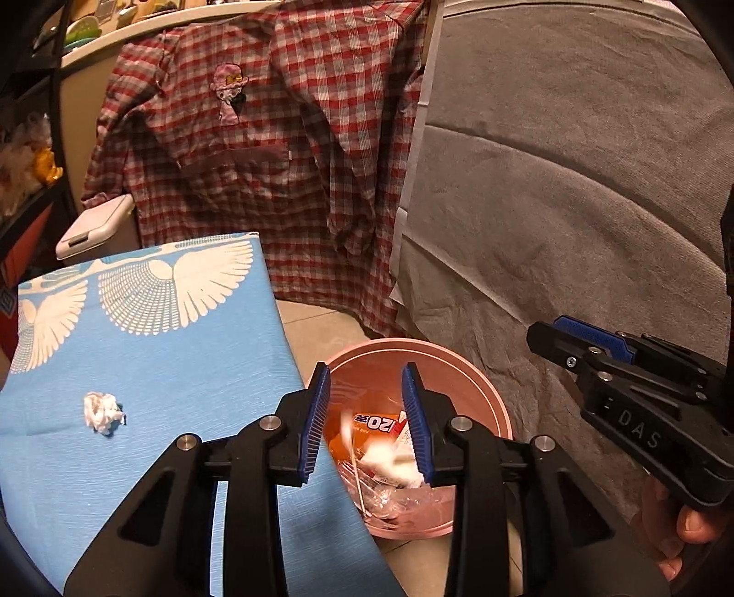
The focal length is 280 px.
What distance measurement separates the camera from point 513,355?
1.034ft

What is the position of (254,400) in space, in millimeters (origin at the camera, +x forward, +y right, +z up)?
(223, -100, -89)

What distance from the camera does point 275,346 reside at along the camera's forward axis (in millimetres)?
270

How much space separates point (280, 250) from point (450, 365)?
0.520 metres

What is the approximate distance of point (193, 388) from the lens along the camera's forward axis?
221mm

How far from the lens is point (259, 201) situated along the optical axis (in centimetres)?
58.3

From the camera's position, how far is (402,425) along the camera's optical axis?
0.412 metres

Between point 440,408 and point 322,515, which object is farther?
point 322,515

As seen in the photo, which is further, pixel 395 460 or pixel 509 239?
pixel 395 460

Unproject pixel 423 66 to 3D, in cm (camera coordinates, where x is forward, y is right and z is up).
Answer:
(34.0, 9.0, 37.9)

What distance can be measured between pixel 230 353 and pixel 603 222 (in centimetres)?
37.9

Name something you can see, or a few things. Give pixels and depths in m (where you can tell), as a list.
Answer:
- blue cloth (152, 367): 0.229 m
- pink bin (482, 391): 0.326 m
- crumpled tissue (102, 412)

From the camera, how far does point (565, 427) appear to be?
242 millimetres

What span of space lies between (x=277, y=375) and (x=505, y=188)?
0.312 meters

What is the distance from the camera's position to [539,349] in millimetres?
132

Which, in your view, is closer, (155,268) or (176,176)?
(155,268)

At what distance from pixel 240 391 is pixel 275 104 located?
52.3 centimetres

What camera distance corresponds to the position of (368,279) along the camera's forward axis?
2.091ft
